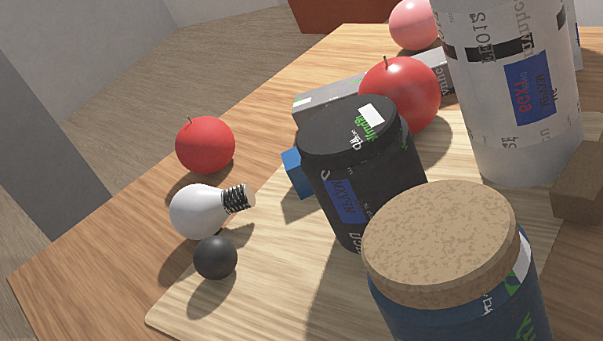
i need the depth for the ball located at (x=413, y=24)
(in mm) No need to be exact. 669 mm
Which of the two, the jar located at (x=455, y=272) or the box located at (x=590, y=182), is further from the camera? the box
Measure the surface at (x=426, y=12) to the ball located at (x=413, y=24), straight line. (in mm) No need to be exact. 22 mm
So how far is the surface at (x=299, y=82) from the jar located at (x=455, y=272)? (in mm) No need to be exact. 593 mm
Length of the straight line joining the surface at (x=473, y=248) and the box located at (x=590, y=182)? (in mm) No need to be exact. 201 mm
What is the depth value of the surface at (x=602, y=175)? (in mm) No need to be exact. 379 mm
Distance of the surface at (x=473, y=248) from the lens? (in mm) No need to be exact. 226 mm
